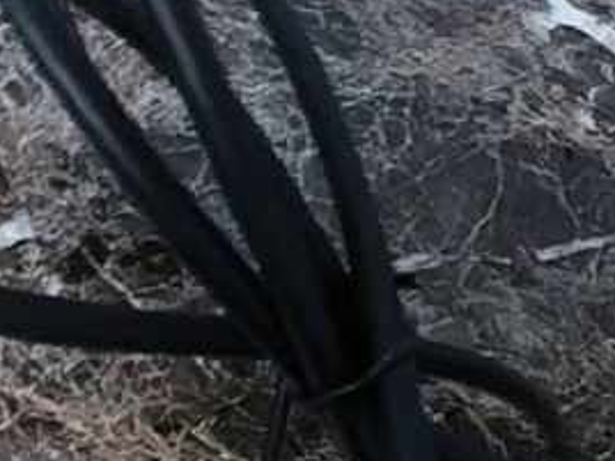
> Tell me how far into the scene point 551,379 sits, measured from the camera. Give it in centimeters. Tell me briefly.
Maybe 18.4 cm.
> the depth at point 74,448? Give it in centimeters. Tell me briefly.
Estimated at 16.1 cm.
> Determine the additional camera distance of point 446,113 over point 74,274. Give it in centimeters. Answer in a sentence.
My estimate is 3.1 cm.
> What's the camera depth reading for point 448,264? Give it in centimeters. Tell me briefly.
Around 18.9 cm.
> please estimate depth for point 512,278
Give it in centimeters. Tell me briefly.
About 19.1 cm from the camera.
